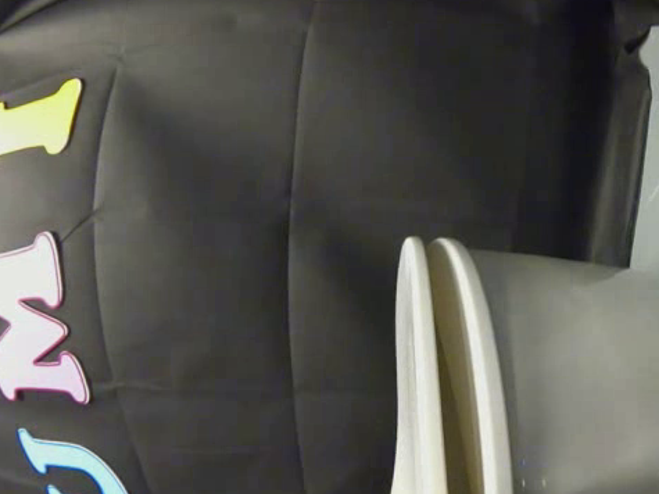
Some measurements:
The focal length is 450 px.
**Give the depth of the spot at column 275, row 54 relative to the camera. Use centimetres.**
It's about 68.1 centimetres away.

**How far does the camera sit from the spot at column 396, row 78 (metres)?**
The camera is 0.673 metres from the spot at column 396, row 78.

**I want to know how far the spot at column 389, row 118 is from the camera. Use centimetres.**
Approximately 68.3 centimetres.

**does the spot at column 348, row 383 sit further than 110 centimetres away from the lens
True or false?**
false

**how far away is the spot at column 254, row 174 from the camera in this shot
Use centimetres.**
71.1 centimetres, roughly.

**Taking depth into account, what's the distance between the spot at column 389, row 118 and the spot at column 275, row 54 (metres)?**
My estimate is 0.231 metres.

